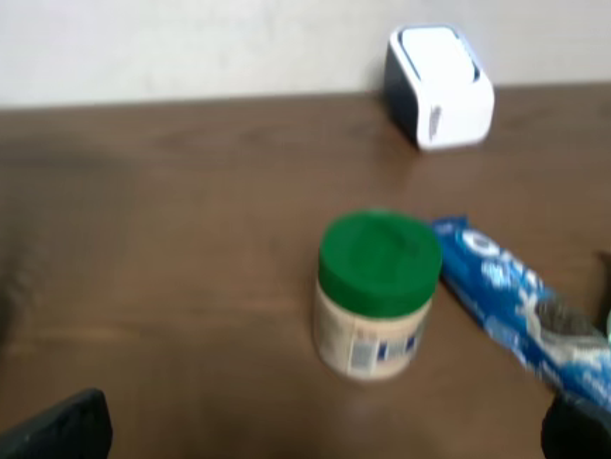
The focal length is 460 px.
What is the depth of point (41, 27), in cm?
46.7
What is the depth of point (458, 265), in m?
0.322
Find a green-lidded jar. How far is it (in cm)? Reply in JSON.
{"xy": [380, 248], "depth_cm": 24.6}
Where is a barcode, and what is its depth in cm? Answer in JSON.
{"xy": [365, 347], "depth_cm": 25.4}
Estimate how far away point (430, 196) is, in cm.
42.8
